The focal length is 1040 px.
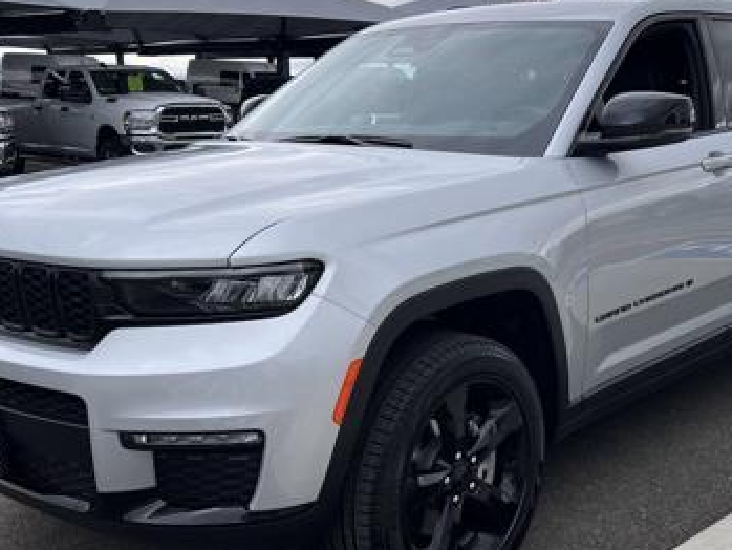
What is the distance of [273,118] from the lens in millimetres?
4206

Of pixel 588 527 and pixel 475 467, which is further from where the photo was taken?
pixel 588 527

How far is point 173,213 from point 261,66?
132 ft

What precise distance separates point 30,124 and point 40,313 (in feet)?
58.8

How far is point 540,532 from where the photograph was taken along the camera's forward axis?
3.51 m

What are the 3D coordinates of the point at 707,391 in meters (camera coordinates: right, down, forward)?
(1.68, 0.57, 4.99)

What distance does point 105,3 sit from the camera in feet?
72.3

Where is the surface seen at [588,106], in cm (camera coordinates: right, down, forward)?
(74, -56, 341)

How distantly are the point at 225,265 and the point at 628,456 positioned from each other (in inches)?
92.7

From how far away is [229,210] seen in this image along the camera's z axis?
265 cm

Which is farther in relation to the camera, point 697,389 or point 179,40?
point 179,40

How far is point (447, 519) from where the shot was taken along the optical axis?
291cm

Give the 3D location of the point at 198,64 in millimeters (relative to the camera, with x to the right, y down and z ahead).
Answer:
(-6040, -7622, 38108)

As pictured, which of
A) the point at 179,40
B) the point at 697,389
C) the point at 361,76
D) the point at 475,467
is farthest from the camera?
the point at 179,40

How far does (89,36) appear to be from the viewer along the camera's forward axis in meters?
32.8

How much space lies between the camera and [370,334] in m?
2.56

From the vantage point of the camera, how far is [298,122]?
4.06m

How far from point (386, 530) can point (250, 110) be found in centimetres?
256

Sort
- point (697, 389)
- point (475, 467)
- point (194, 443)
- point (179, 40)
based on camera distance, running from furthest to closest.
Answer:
1. point (179, 40)
2. point (697, 389)
3. point (475, 467)
4. point (194, 443)

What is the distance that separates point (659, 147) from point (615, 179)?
39 centimetres

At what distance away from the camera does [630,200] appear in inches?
136

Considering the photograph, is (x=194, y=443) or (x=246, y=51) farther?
(x=246, y=51)

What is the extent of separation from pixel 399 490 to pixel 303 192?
83cm
